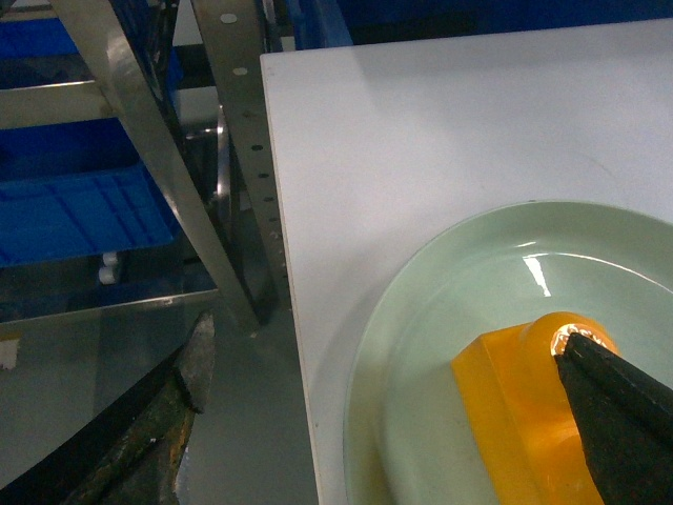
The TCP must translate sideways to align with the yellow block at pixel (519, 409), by four centimetres right.
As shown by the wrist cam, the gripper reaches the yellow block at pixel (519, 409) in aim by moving down.
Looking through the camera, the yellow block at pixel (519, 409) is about eleven centimetres away.
